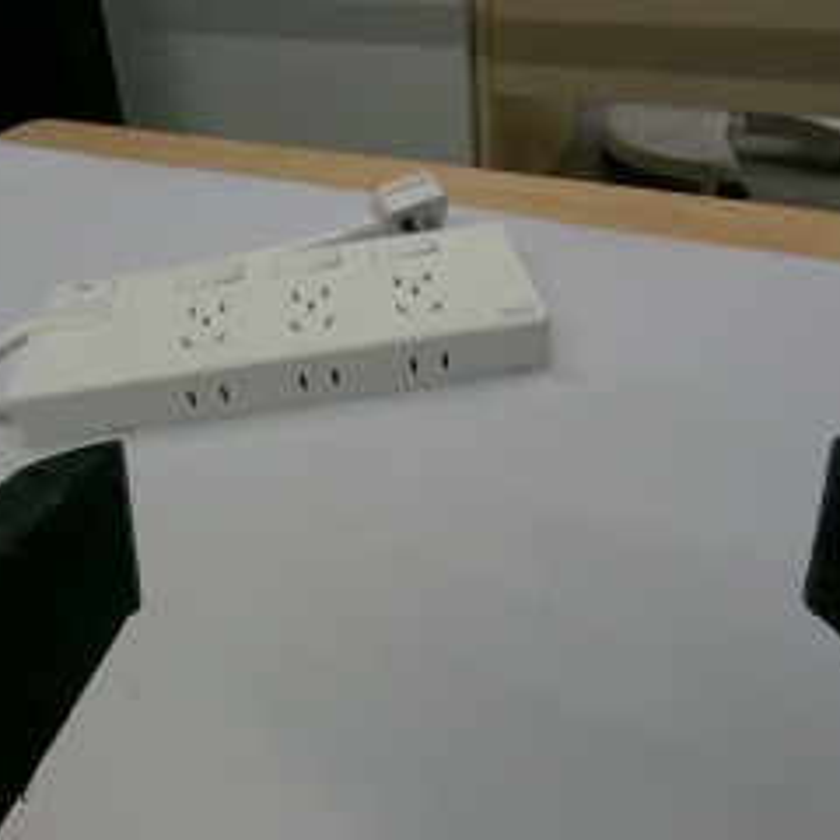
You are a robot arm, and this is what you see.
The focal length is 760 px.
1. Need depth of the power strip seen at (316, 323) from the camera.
It's about 30.6cm away.
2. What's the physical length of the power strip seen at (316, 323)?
That's around 21.0cm.
